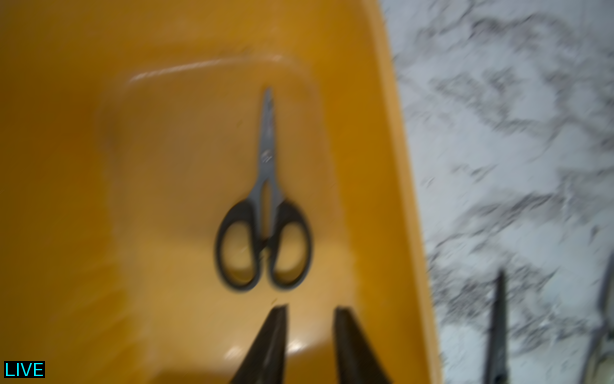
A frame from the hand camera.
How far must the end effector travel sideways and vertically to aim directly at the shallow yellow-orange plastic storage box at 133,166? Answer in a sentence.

That's 109 mm to the left and 43 mm up.

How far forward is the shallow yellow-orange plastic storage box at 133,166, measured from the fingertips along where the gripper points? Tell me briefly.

Around 63 mm forward.

